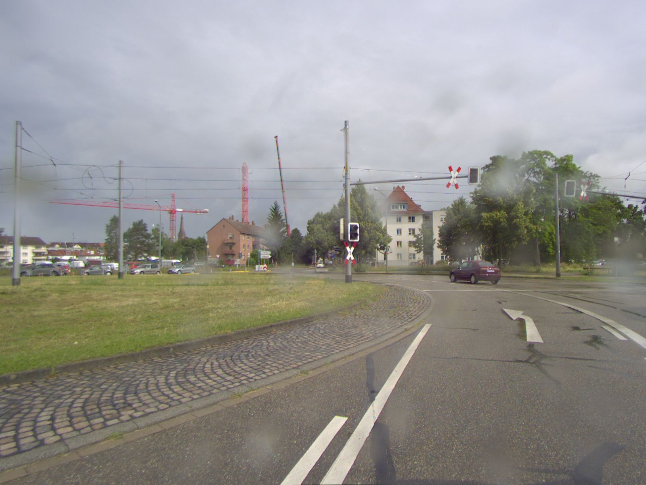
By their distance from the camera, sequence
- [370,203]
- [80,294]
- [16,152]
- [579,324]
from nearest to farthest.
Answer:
[579,324], [80,294], [16,152], [370,203]

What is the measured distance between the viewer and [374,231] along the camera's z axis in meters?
51.5

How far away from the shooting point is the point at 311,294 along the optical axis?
12.6 meters

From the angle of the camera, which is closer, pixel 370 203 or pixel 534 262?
pixel 534 262

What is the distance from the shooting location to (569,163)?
41059mm

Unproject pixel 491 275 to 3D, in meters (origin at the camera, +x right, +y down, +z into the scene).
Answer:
(10.09, 1.92, 23.19)

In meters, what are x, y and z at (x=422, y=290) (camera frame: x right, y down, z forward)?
(3.93, 1.83, 15.48)

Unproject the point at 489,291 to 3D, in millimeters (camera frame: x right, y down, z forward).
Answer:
(6757, 1905, 15766)

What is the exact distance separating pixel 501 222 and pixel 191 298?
33.7 m

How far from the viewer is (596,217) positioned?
5042 centimetres

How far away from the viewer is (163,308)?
9326 millimetres

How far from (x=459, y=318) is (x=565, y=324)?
7.15 feet

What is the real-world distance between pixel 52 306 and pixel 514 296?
14244mm

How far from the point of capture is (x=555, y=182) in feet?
132

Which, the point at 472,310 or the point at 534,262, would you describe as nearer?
the point at 472,310

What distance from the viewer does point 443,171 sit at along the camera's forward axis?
893 inches

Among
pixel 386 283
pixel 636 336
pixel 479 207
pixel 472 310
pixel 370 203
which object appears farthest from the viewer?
pixel 370 203

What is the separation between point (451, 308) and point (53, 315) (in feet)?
30.6

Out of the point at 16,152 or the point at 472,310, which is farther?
the point at 16,152

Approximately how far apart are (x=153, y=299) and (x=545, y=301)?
11.9m

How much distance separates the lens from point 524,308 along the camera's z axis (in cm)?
1096

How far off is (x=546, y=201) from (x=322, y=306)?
38.6m

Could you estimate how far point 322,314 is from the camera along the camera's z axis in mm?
9190
